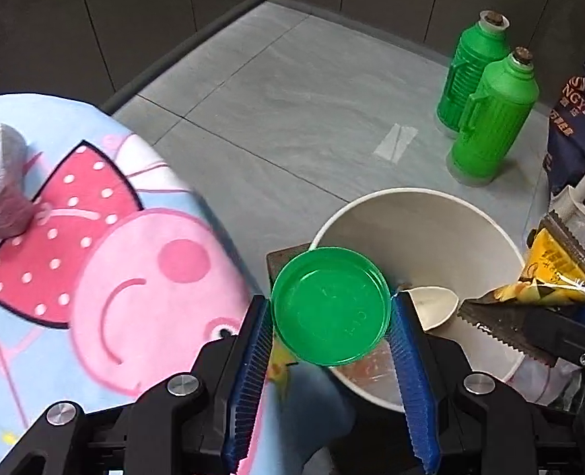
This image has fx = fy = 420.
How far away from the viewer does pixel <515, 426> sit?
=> Its depth is about 6.4 cm.
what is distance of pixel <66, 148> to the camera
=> 26.1 cm, roughly.
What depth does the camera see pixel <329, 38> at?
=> Somewhere near 123.2 cm.
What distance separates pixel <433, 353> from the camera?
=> 9.1 cm or so.
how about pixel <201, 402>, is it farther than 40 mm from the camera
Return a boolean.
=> True
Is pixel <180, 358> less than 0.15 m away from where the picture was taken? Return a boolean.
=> False
